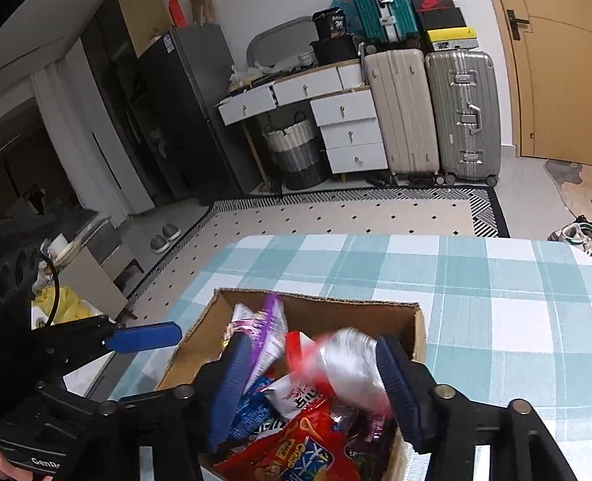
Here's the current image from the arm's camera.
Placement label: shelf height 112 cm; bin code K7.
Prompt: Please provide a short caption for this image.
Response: A robotic gripper reaches into a cardboard box of packaged goods.

Prompt: Range to the spot at 301,140, in feet? A rough figure will do.
Response: 6 feet

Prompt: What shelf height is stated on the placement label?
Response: 112 cm

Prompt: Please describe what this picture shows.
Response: A black robotic gripper is positioned over an open cardboard box of colourful packaged items on a checked tablecloth, with suitcases, drawers and a dark refrigerator in the room behind.

Prompt: Quick one: the checked tablecloth at 503,320 or the spot at 228,135, which is farther out from the camera?
Response: The spot at 228,135

Prompt: What depth does the camera see the spot at 155,154 at, in feet? A rough figure will do.
Response: 8 feet

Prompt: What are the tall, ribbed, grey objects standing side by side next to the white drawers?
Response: They are hard-shell suitcases.

Prompt: What's the depth to the spot at 463,72, in feet? A rough figure will do.
Response: 4 feet

